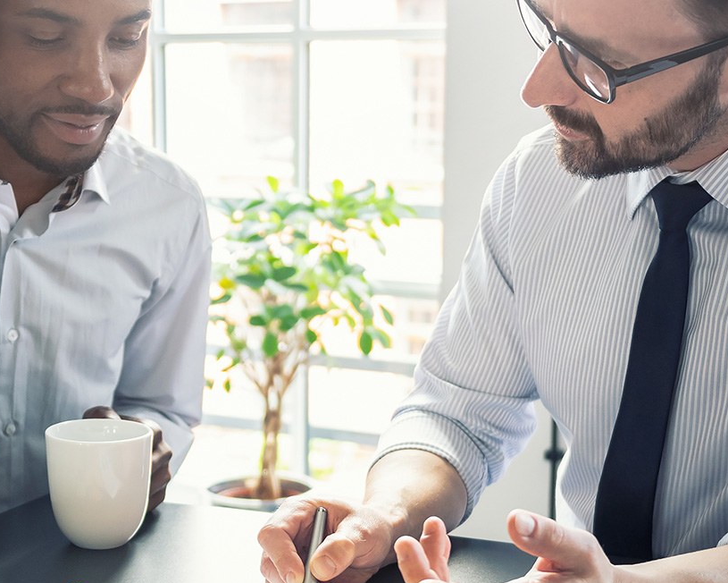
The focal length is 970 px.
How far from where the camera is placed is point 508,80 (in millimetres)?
2368

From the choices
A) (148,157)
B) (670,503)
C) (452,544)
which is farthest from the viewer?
(148,157)

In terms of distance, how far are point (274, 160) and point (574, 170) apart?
1.71 m

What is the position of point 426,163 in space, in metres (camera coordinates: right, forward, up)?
(0.17, 2.77, 0.36)

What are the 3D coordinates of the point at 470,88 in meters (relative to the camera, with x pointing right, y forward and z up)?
(0.26, 2.40, 0.49)

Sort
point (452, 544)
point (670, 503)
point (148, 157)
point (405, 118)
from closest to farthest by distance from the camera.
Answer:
1. point (452, 544)
2. point (670, 503)
3. point (148, 157)
4. point (405, 118)

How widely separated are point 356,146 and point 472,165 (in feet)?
1.63

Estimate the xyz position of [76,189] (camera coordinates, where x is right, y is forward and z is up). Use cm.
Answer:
(-43, 141, 15)

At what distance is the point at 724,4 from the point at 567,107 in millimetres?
216

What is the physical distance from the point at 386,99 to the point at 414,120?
97 mm

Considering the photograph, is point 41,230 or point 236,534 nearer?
point 236,534

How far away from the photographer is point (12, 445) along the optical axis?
137 centimetres

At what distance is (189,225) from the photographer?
1557 mm

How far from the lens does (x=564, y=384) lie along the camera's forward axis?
1.32m

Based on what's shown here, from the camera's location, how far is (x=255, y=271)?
2376mm

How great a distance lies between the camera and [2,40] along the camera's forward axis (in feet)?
4.17

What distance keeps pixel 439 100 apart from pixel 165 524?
1.85 m

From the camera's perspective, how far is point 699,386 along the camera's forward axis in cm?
121

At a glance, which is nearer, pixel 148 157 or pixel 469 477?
pixel 469 477

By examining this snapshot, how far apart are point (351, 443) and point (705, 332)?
5.90ft

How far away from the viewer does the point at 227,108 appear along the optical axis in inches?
114

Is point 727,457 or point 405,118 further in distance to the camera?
point 405,118

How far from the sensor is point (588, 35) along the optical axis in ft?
3.98
